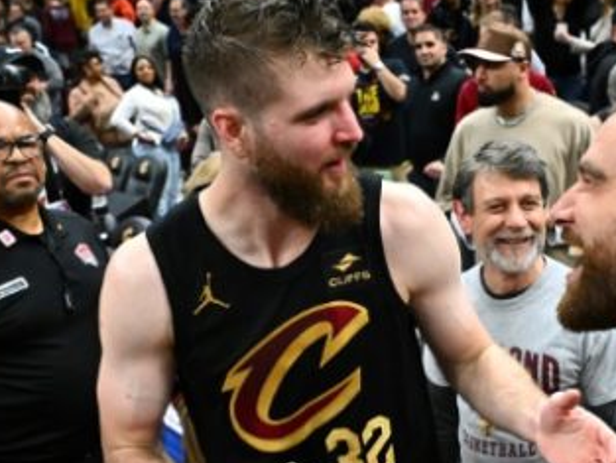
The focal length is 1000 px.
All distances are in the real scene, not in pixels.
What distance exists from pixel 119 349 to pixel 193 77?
0.58 metres

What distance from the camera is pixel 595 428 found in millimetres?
1831

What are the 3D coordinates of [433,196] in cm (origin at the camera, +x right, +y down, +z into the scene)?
(74, -21, 583)

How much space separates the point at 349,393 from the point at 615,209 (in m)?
0.78

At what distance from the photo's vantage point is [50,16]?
15880mm

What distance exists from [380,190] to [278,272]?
30 cm

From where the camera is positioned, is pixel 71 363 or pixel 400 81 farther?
pixel 400 81

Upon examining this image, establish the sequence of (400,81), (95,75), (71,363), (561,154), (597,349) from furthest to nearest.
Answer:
1. (95,75)
2. (400,81)
3. (561,154)
4. (71,363)
5. (597,349)

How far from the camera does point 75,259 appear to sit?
318cm

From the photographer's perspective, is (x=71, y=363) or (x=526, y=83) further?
(x=526, y=83)

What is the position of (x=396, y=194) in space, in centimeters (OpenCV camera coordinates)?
(19, -8, 217)

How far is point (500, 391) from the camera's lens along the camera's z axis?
216 cm

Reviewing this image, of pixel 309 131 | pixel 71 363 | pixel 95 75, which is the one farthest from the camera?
pixel 95 75

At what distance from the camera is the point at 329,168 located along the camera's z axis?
205cm

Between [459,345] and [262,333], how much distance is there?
0.47 metres

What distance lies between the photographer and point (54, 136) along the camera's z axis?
5.23 m

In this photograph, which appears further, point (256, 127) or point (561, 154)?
point (561, 154)

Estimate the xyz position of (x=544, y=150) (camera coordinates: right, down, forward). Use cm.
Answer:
(111, -38, 464)

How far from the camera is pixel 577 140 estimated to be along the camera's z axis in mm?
4684

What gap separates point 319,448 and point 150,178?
449 centimetres

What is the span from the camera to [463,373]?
2.25m

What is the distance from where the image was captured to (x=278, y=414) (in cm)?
205

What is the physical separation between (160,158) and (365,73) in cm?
142
